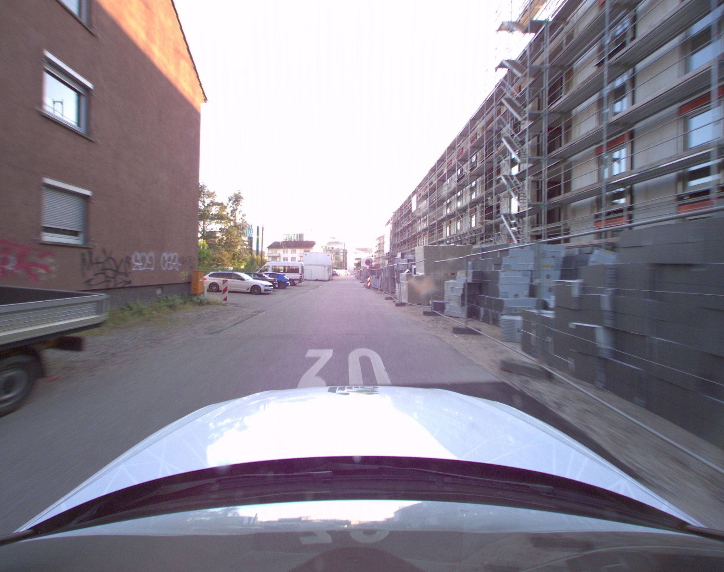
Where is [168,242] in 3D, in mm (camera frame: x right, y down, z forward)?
(-7321, -1633, 11183)

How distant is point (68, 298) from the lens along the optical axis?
3865 millimetres

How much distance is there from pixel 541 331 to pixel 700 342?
6.25ft

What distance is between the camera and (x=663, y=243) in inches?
132

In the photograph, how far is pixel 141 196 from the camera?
9549 mm

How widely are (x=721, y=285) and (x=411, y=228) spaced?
159 ft

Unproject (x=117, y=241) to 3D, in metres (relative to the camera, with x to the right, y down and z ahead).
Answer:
(-7.17, -1.29, 8.62)

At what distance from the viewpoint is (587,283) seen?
4.44 metres

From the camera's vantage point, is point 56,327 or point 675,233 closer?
point 675,233

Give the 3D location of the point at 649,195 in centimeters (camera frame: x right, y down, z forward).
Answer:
(945, -297, 1042)

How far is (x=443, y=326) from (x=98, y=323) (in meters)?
7.71

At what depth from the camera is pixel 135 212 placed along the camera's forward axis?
366 inches

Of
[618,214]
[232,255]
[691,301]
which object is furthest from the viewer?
[232,255]

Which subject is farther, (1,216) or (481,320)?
(481,320)

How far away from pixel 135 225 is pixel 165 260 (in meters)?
1.92

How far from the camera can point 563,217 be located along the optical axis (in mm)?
13776

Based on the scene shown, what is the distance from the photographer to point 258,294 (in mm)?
20313

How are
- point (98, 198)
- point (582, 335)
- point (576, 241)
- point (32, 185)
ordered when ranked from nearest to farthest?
point (582, 335)
point (32, 185)
point (98, 198)
point (576, 241)

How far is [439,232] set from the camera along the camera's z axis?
3518cm

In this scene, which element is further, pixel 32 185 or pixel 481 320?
pixel 481 320

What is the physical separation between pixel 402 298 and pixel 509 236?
680 centimetres

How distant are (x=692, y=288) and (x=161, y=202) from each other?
1319cm

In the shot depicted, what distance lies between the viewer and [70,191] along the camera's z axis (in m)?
7.09
